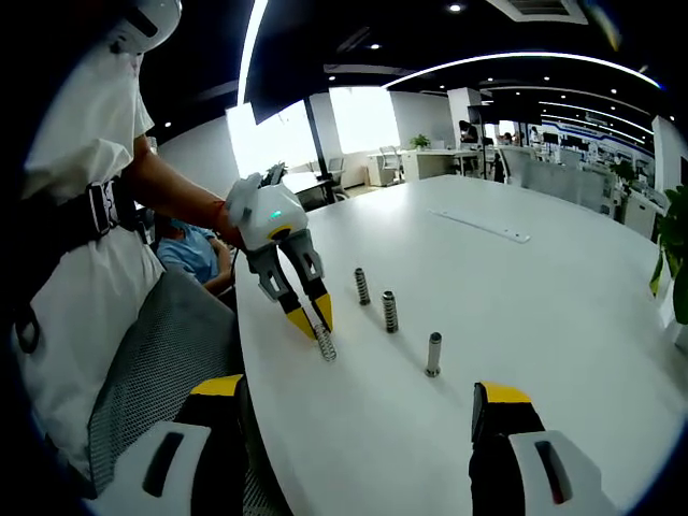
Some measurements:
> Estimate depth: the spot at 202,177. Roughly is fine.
around 3.3 m
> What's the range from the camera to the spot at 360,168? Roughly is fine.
around 4.7 m
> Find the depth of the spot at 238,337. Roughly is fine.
around 0.4 m
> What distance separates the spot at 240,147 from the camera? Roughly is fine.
around 3.4 m
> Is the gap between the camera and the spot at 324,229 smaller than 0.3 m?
no
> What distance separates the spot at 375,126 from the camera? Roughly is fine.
around 4.3 m
